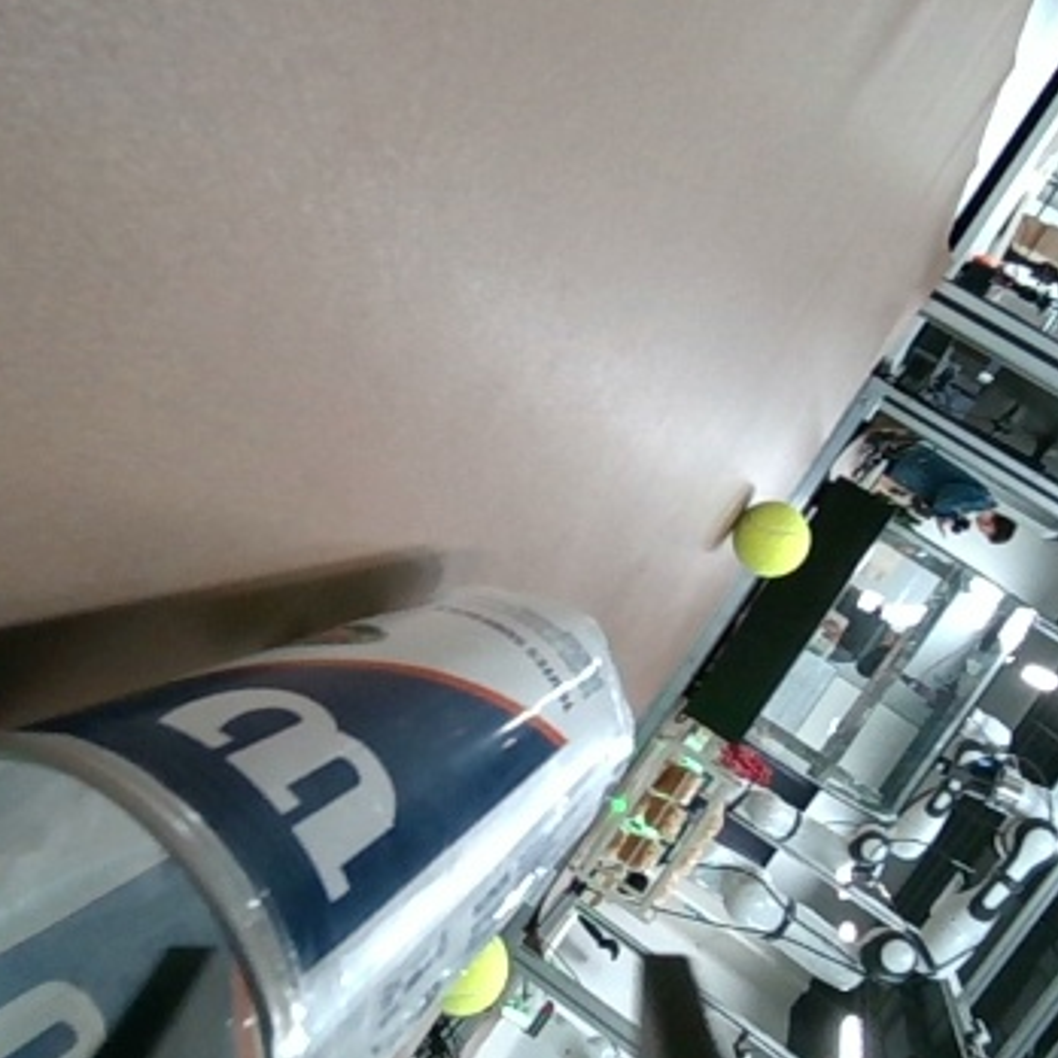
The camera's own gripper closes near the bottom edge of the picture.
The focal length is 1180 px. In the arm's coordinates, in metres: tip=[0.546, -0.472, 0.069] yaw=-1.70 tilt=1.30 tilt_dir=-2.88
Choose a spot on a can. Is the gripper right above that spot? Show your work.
Can: at (338, 776)
Spot straight below the gripper: (379, 1014)
Offset right in the image ≈ 0.023 m, after correcting for the viewing angle (in raw pixels, the point is left of the landing spot)
Offset up in the image ≈ 0.006 m
Image right, in the arm's axes = (cos(yaw), sin(yaw)) = (cos(-1.70), sin(-1.70)) = (-0.129, -0.992)
Image up, in the arm's axes = (-sin(yaw), cos(yaw)) = (0.992, -0.129)
Move = offset right × image right + offset up × image up = 0.023 × (-0.129, -0.992) + 0.006 × (0.992, -0.129) = (0.003, -0.024) m
New position = tip + move = (0.546, -0.472) + (0.003, -0.024) = (0.549, -0.496) m
Length of the move = √(0.003² + (-0.024)²) = 0.024 m
Lined up (within 0.02 m)? 0.024 ≥ 0.02, so no
